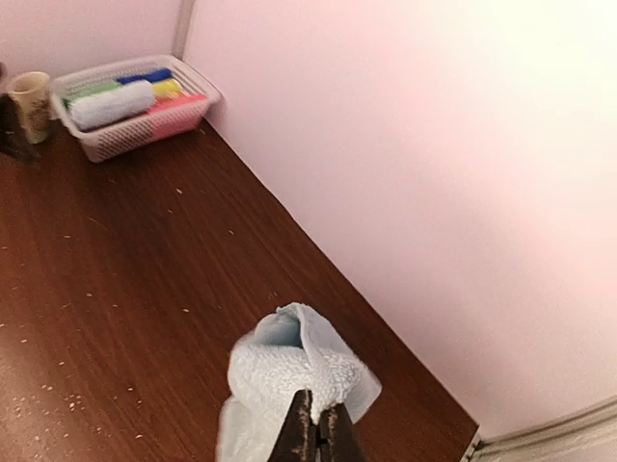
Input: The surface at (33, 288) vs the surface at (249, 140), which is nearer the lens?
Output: The surface at (33, 288)
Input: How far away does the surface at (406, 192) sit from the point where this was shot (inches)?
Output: About 18.9 inches
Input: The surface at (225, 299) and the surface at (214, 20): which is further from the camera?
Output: The surface at (214, 20)
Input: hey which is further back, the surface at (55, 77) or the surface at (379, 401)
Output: The surface at (55, 77)
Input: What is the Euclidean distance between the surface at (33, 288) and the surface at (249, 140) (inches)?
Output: About 20.5 inches
